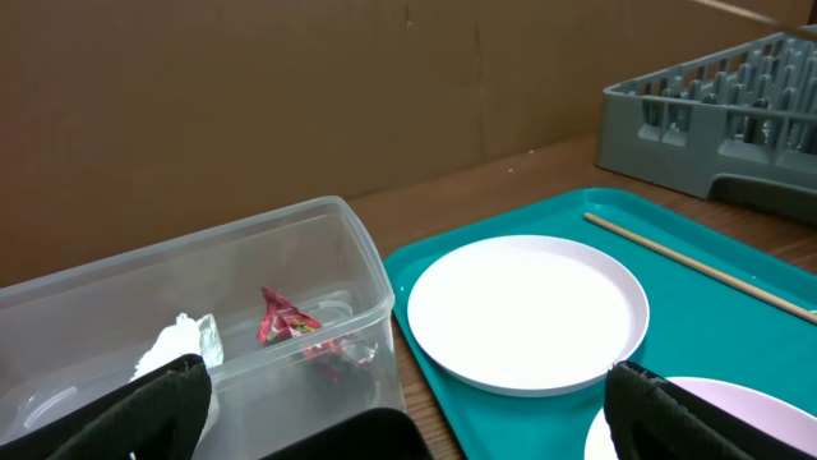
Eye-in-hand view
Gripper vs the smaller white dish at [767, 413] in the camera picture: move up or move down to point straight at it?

down

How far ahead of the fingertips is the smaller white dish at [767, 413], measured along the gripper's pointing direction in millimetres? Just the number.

69

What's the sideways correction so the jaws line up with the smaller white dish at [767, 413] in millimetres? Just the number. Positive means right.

173

